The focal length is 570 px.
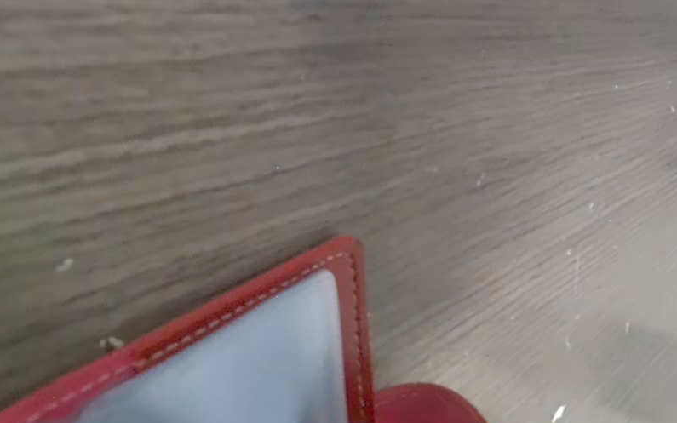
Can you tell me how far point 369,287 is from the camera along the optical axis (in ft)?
0.44

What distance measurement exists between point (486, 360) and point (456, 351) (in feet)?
0.07

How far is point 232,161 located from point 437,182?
0.07 metres

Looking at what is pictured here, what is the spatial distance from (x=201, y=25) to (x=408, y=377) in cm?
10.3

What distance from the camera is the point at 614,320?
303 mm

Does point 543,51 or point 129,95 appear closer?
point 129,95

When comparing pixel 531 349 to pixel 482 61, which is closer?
pixel 482 61

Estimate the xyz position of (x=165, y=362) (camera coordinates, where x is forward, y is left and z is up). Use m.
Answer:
(0.086, 0.027, -0.022)

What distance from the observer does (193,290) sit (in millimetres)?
93

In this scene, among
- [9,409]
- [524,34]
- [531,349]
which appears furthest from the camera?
[531,349]

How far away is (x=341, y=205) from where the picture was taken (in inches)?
4.81

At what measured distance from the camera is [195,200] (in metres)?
0.09

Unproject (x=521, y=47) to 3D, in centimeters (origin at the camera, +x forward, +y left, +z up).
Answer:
(17.9, -4.6, 4.0)

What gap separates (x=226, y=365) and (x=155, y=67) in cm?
4.8

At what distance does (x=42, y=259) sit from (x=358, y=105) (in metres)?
0.07

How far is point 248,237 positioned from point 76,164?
36 millimetres

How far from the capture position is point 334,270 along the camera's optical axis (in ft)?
0.39

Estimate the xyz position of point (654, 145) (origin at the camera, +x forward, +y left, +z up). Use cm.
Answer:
(30.3, -13.3, 2.5)

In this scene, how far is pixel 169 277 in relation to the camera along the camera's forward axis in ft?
0.29

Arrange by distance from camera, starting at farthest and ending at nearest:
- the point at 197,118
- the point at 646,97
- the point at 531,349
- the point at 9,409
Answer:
the point at 646,97 → the point at 531,349 → the point at 197,118 → the point at 9,409

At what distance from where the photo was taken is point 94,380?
3.01 inches

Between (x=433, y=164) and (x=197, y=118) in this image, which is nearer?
(x=197, y=118)

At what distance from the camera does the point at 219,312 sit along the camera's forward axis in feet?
0.31
